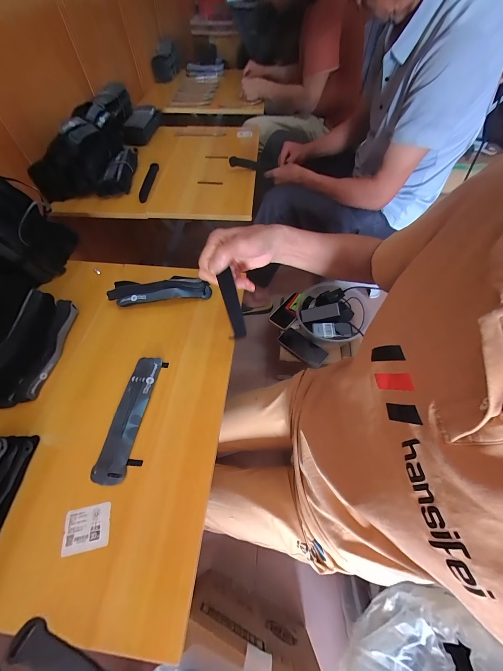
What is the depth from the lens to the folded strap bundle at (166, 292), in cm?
52.4
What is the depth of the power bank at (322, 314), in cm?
82.1
